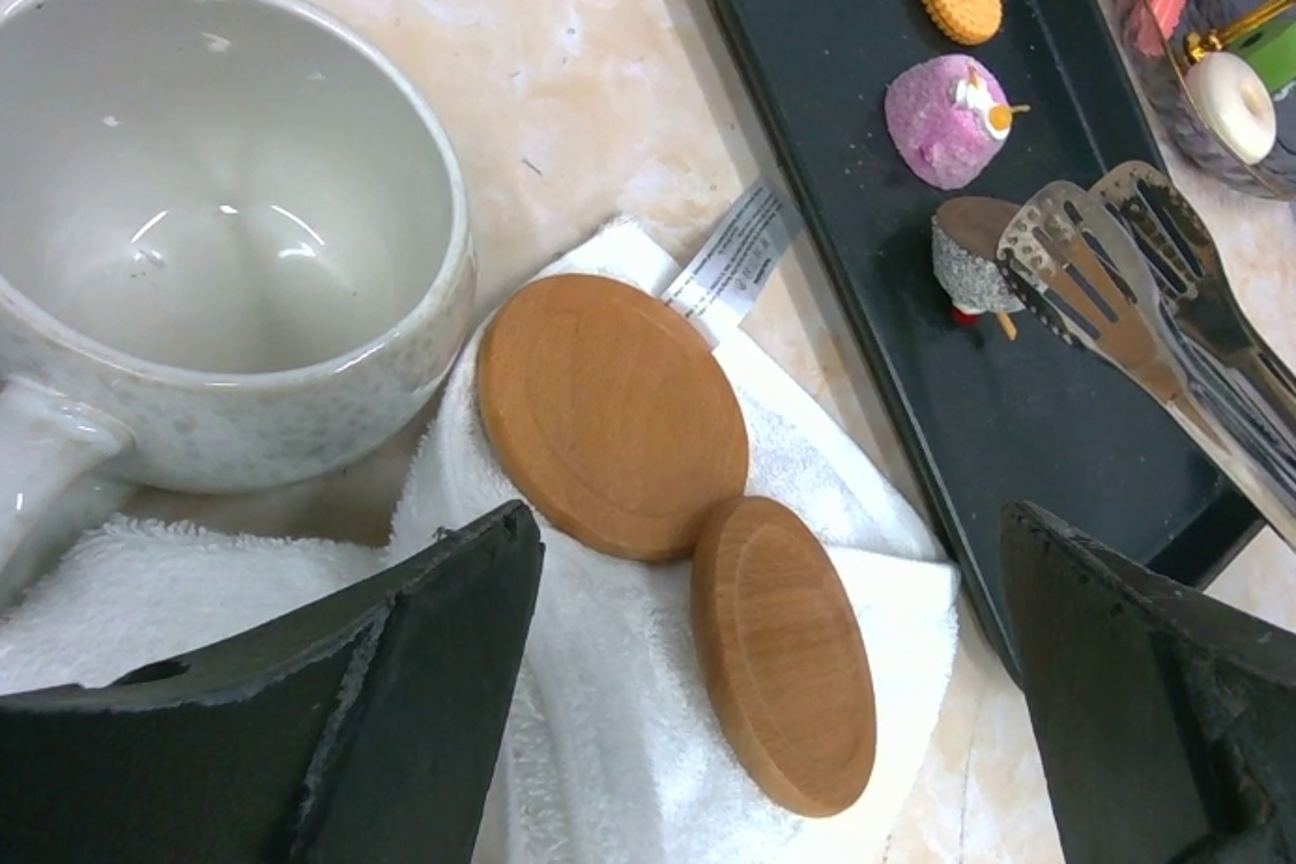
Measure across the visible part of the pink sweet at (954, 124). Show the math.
Actual size ≈ 5.2 cm
Edges: (903, 73), (989, 159)
Size in the image = √((989 − 903)² + (159 − 73)²) = 122 px
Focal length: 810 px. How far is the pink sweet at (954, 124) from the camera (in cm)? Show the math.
Distance = focal length × actual size / size in the image = 810 × 5.2 / 122 = 34.5 cm
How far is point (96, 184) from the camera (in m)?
0.175
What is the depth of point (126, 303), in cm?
19.1
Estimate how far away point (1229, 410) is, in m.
0.254
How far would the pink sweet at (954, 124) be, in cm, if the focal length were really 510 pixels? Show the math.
Distance = focal length × actual size / size in the image = 510 × 5.2 / 122 = 21.7 cm
